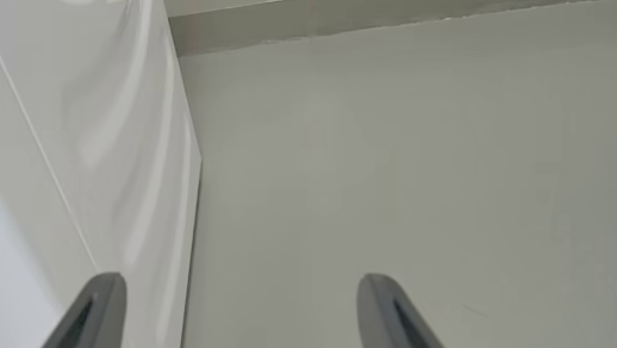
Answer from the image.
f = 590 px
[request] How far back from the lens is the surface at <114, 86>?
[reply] Close to 434 millimetres.
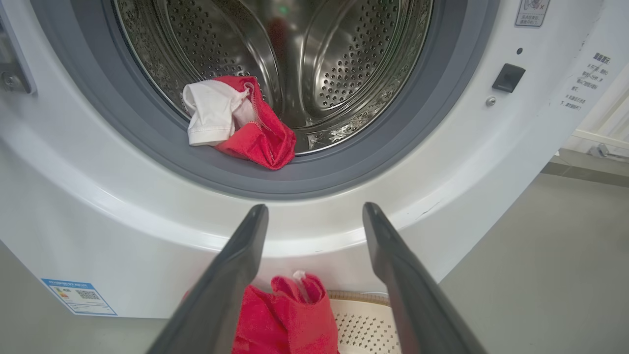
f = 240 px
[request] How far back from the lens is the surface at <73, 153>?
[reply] Close to 210 millimetres.
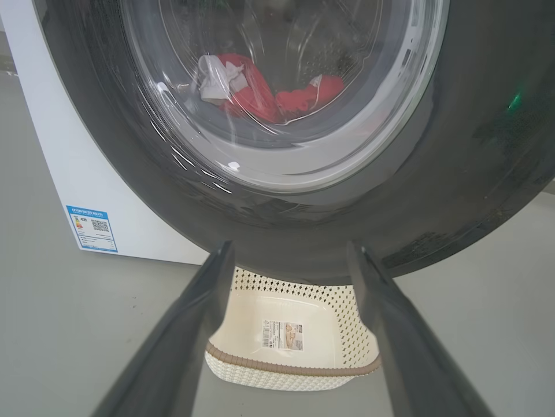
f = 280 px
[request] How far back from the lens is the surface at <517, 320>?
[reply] Close to 673 millimetres.
